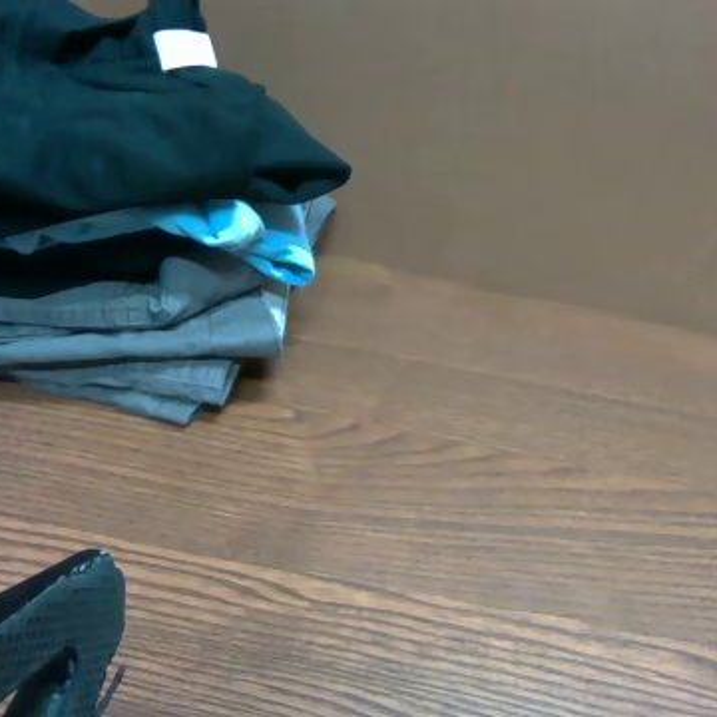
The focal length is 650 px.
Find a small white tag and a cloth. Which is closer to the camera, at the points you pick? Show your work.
Small white tag: pixel (186, 50), depth ≈ 41.3 cm
Cloth: pixel (66, 136), depth ≈ 31.5 cm
Depths: 31.5 < 41.3
Closer to the camera: cloth
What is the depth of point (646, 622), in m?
0.309
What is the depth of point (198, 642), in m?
0.259
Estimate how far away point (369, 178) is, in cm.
57.3
